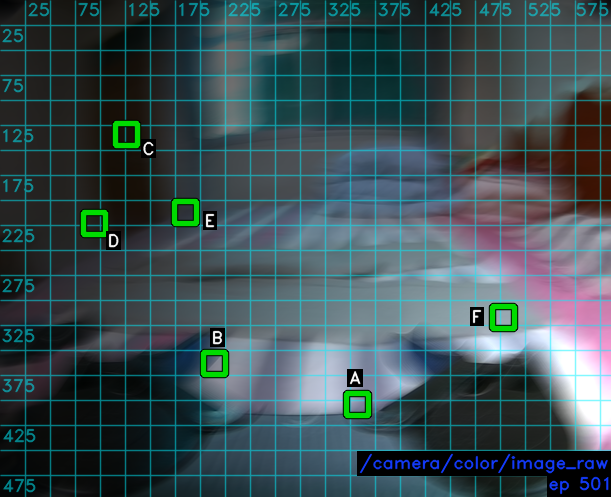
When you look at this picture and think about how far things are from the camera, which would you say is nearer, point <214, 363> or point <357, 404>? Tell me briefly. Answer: Point <357, 404> is closer.
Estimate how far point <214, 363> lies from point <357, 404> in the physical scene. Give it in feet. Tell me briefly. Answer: 0.5 ft
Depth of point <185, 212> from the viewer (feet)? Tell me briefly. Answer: That's 4.5 ft.
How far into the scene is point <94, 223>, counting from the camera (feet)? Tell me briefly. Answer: Roughly 6.7 ft from the viewpoint.
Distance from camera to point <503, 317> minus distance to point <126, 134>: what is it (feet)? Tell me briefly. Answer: Approximately -4.5 ft.
